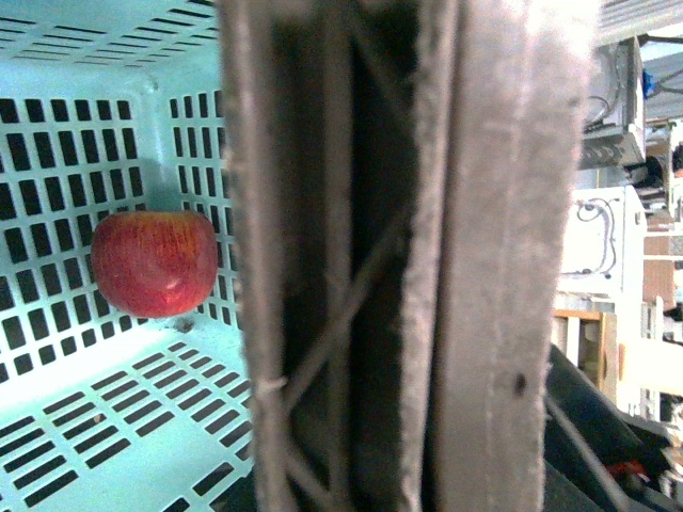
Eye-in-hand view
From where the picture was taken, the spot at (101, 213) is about 0.289 metres away.
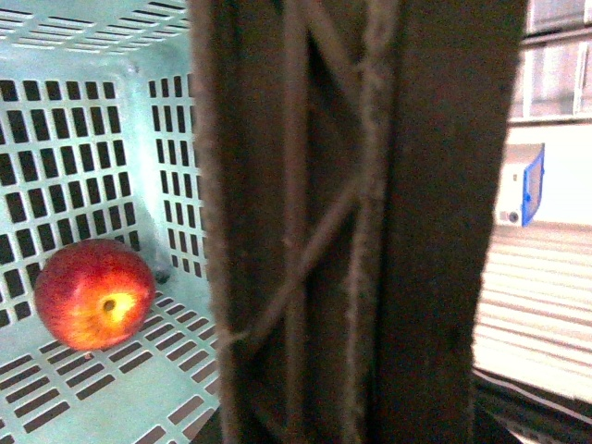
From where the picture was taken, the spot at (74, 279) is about 0.188 metres away.
